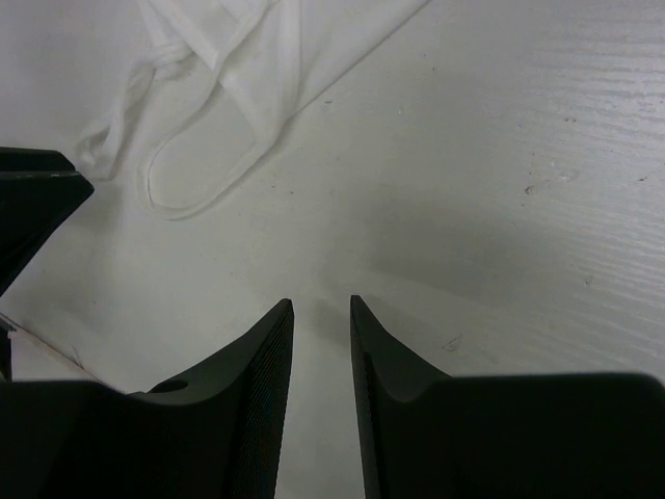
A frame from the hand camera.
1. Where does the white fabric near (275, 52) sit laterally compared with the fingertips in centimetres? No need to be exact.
2 centimetres left or so.
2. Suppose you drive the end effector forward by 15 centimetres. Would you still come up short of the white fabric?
no
